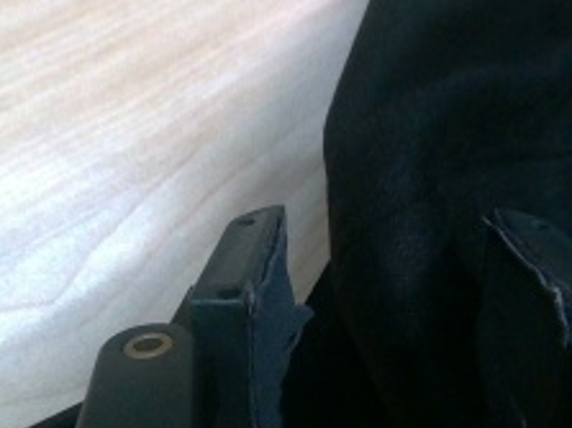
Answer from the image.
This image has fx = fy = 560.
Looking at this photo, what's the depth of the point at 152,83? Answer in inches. Close to 7.2 inches.
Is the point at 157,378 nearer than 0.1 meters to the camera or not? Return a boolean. true
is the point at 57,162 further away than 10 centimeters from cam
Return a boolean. true
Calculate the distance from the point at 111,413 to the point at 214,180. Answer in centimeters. Straight line: 11.6 centimeters.
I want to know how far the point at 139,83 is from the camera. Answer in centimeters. Depth: 18.2 centimeters.
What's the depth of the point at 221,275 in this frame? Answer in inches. Roughly 3.3 inches from the viewpoint.
